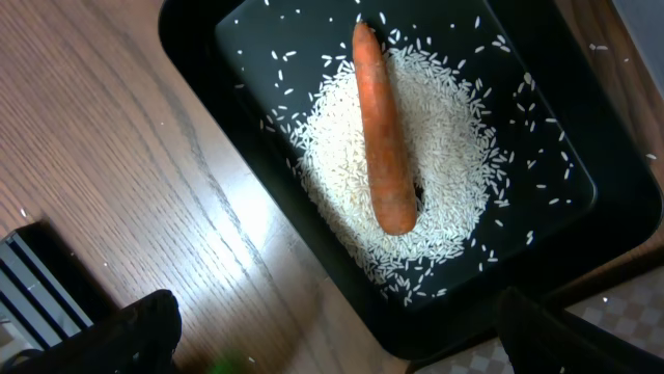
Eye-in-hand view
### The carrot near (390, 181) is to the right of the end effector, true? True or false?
True.

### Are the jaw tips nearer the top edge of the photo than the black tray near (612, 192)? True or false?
False.

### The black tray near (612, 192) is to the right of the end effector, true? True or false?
True.

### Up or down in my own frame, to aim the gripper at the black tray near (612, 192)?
It's down.

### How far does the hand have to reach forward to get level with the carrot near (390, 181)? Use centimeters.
That'd be 12.0 cm.

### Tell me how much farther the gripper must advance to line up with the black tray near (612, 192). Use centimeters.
I'd say 12.2 cm.

